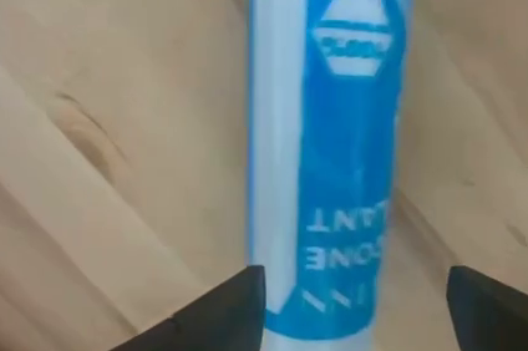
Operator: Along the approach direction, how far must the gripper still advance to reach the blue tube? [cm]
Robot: 1.7 centimeters
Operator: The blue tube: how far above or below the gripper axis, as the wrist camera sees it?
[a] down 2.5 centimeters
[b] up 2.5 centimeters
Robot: b
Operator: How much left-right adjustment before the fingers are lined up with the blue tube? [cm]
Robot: left 0.9 centimeters
